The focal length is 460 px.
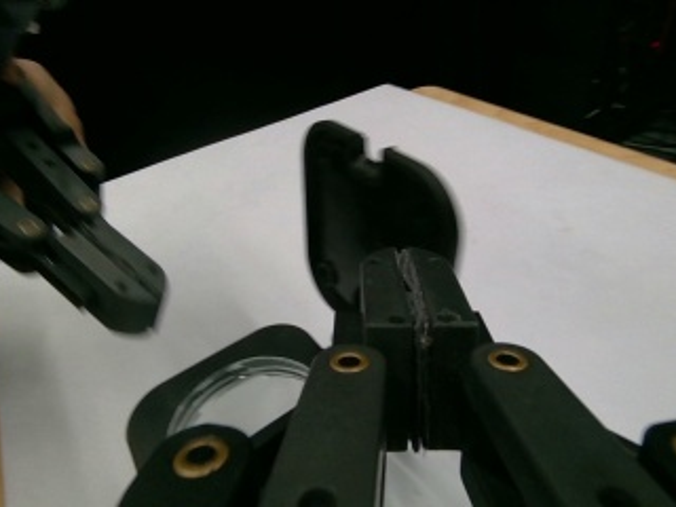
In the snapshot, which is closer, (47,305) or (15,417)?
(15,417)

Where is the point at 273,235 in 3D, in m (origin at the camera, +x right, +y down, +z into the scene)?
(-0.052, -0.015, 0.380)

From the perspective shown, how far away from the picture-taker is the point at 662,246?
309 millimetres

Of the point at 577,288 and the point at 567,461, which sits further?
the point at 577,288

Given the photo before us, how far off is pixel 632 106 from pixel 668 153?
212 millimetres

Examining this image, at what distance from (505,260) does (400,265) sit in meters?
0.235

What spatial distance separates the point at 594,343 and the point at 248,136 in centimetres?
41.8

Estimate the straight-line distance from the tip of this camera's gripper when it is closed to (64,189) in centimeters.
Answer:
13.2

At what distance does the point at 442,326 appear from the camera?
76 millimetres

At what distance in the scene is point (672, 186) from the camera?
36.2 cm

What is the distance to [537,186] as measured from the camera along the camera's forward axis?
1.265 ft

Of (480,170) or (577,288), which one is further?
(480,170)

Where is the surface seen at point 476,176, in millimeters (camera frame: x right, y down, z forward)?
(126, -70, 410)

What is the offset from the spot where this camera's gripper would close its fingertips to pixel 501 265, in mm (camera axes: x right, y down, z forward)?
(100, 2, 204)

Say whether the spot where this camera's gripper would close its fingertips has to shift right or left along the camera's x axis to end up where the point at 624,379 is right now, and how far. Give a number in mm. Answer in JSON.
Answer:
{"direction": "right", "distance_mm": 138}

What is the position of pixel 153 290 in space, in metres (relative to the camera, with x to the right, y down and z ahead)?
(-0.064, 0.013, 0.162)

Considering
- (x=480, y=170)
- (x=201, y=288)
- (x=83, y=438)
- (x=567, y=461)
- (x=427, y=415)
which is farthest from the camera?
(x=480, y=170)

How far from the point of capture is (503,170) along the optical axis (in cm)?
41.3

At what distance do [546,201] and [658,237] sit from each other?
0.275ft

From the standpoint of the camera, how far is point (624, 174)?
38.4cm

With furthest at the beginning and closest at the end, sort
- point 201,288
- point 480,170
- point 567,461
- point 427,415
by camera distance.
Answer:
point 480,170 → point 201,288 → point 427,415 → point 567,461

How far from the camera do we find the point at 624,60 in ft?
4.437

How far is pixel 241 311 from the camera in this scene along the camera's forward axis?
1.038 ft

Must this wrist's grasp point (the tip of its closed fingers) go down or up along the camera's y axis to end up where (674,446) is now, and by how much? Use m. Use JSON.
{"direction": "down", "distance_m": 0.016}

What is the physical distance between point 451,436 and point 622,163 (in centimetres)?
41.3

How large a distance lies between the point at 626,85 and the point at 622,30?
0.571 feet

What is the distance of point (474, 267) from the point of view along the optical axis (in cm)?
31.8
